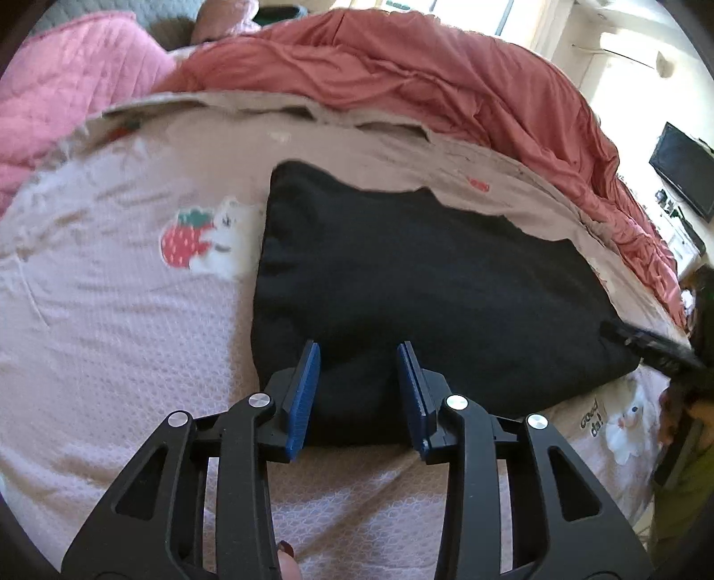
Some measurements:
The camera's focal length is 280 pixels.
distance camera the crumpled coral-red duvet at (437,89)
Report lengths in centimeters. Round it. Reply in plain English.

Seen from the camera, the crumpled coral-red duvet at (437,89) lies at a depth of 47 cm.

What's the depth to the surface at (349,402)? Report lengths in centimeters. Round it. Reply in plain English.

The depth of the surface at (349,402) is 11 cm.

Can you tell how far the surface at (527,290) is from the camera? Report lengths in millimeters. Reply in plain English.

From the viewpoint of this photo, the surface at (527,290) is 196 mm away.

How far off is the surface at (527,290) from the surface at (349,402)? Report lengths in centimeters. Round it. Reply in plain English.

As the crow flies, the surface at (349,402) to the surface at (527,290) is 17 cm.

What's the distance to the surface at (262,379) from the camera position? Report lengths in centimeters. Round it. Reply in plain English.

The z-distance from the camera to the surface at (262,379) is 11 cm.

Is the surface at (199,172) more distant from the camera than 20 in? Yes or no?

no

